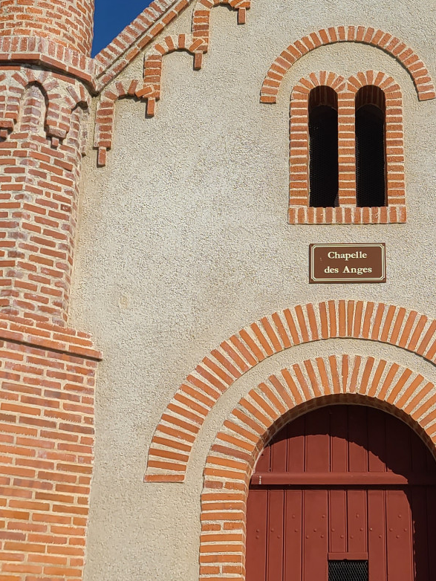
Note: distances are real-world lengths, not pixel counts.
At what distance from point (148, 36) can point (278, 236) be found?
235 centimetres

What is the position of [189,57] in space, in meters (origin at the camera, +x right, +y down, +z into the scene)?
(-0.25, -2.08, 8.55)

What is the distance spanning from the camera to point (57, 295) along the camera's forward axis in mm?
7678

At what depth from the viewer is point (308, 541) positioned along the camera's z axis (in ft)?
22.7

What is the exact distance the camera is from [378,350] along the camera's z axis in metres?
7.12

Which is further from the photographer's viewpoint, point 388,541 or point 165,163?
point 165,163

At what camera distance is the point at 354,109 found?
26.6ft

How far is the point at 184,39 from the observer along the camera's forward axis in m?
8.58

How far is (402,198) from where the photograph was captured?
25.1ft

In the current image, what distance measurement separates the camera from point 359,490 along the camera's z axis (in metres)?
6.98

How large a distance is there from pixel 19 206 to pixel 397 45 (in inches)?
137

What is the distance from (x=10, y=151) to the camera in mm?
7900

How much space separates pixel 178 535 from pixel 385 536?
151 centimetres

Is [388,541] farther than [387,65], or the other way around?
[387,65]

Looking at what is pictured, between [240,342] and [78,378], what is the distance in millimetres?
1261

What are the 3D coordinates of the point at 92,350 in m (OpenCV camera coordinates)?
(-0.96, 0.46, 7.52)

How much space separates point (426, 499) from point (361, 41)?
4024 mm

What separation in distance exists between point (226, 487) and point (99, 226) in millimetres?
2490

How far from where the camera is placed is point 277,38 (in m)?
8.45

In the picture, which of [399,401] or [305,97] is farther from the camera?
[305,97]

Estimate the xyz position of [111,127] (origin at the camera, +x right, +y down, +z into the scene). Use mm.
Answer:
(-905, -1416, 8382)
